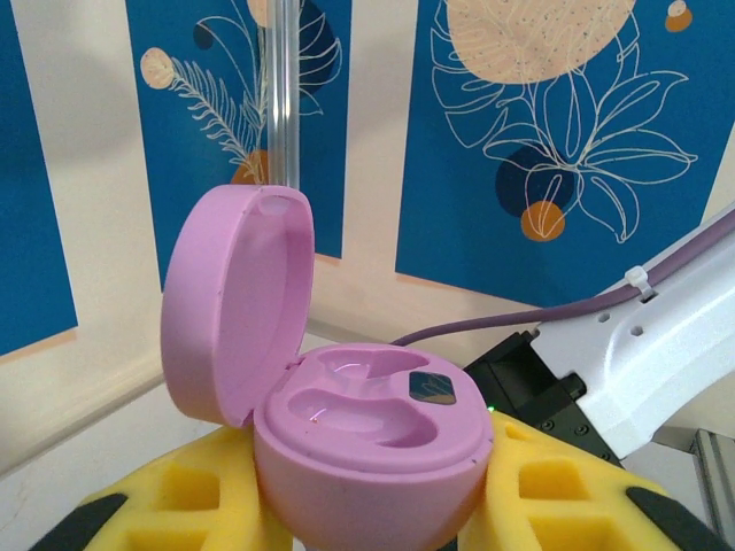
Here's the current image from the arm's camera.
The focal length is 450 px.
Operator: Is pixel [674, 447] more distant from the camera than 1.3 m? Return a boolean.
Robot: false
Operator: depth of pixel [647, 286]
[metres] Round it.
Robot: 0.21 m
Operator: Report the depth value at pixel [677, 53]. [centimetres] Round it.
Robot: 54 cm
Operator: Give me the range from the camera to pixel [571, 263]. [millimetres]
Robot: 659 mm
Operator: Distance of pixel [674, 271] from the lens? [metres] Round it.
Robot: 0.21 m
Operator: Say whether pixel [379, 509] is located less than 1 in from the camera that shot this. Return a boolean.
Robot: false
